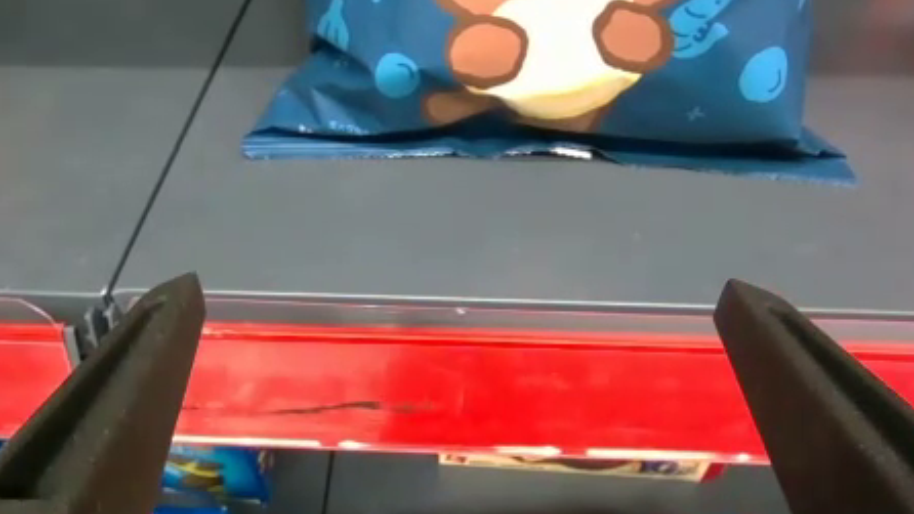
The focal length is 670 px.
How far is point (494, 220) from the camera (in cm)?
21.4
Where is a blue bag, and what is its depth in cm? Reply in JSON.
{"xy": [613, 54], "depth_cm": 19.5}
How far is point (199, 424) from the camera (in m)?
0.21
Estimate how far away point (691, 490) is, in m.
0.57
